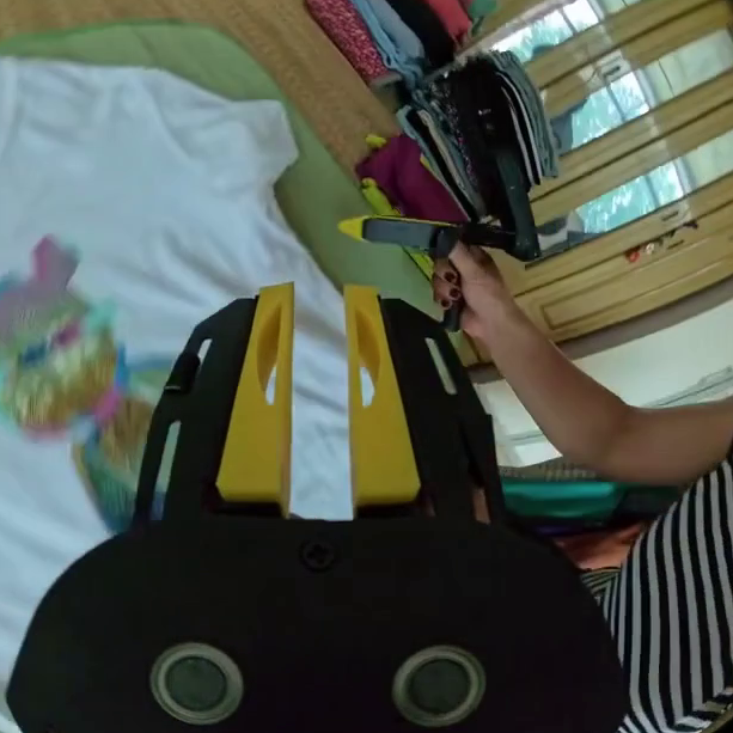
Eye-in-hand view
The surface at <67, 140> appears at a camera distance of 18 centimetres.
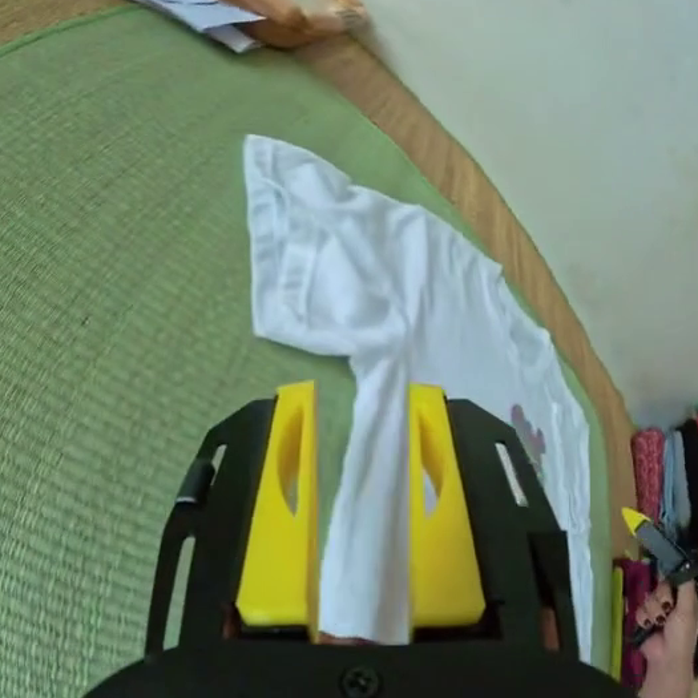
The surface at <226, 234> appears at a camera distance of 25 centimetres.
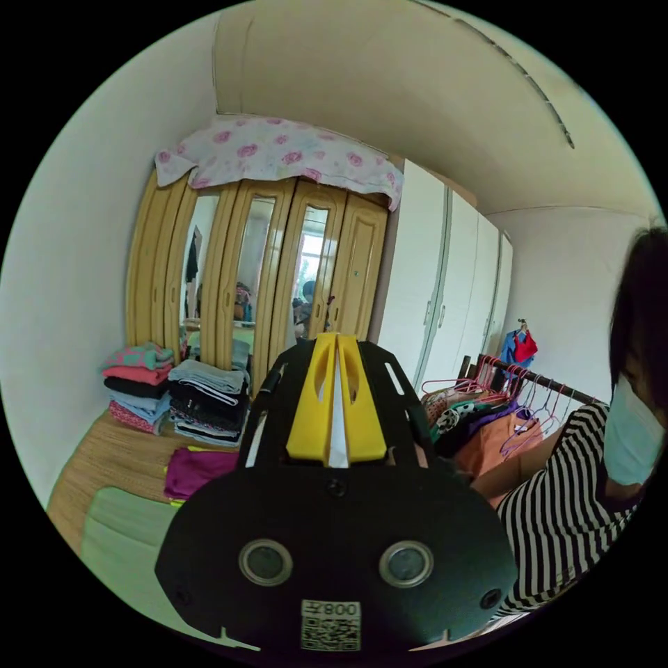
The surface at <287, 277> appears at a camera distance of 132 centimetres.
